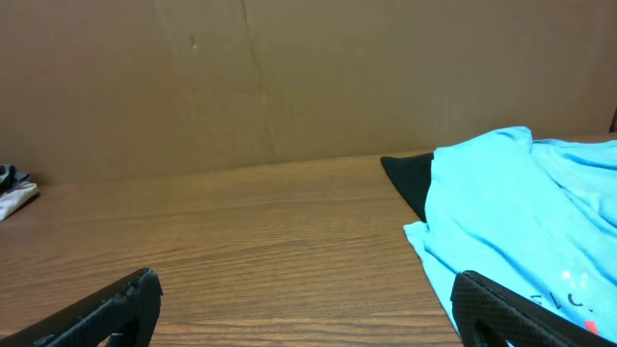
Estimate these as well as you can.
What's the remaining forward stroke to the blue cloth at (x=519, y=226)? Answer: 9.1 in
Please say if the blue cloth is on the left or right of the tool. Answer: Right
